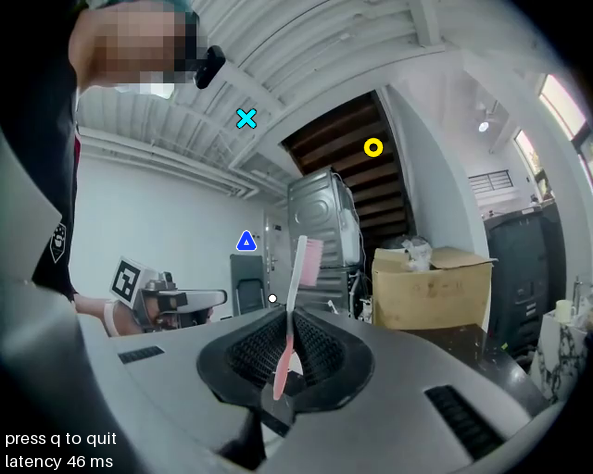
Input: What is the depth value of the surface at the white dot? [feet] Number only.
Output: 8.6
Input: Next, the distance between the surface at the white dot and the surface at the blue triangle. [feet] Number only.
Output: 4.1
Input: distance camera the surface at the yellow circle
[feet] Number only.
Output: 4.7
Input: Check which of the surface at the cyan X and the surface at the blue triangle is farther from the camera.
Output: surface at the blue triangle
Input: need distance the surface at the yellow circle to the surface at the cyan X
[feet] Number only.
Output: 5.2
